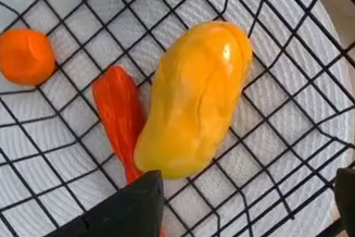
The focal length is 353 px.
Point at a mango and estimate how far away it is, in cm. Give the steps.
Pixel: (189, 99)
Endpoints: (152, 84), (233, 114)
Apparent span = √((233 − 152)² + (114 − 84)²) = 86 px
Real span ≈ 5.9 cm
Distance = focal length × real span ÷ apparent span = 353 × 5.9 ÷ 86 = 24.2 cm
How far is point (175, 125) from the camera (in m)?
0.228
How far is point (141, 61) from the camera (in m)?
0.288
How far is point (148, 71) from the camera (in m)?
0.288
